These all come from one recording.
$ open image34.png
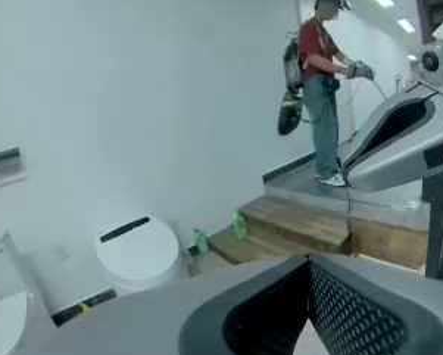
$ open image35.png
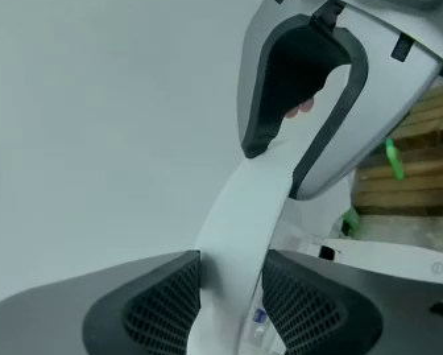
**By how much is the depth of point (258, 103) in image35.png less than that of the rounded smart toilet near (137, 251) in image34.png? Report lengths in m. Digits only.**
1.07

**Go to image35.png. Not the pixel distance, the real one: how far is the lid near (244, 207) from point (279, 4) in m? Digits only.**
0.12

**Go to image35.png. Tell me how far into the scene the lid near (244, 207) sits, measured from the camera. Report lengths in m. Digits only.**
0.12

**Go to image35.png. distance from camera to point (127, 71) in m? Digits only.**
0.46

